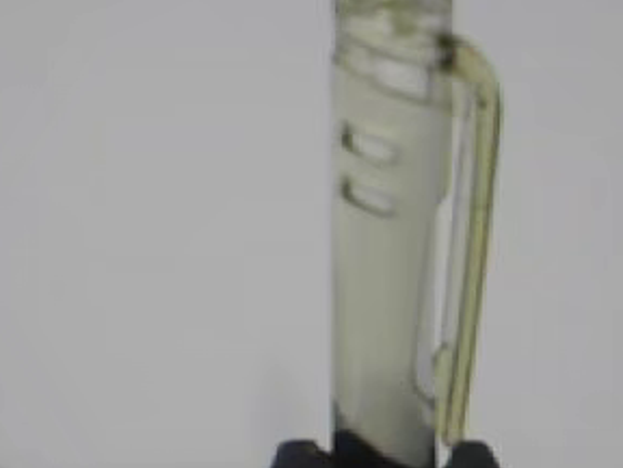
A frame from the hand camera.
pixel column 126, row 200 camera range: 53.2 cm.
pixel column 414, row 341 depth (from camera): 10.3 cm.
3D dist pixel column 120, row 81 to pixel column 500, row 31: 25.1 cm.
pixel column 171, row 449 camera range: 41.1 cm.
depth reading for pixel column 500, row 31: 69.6 cm.
pixel column 120, row 81 depth value: 61.8 cm.
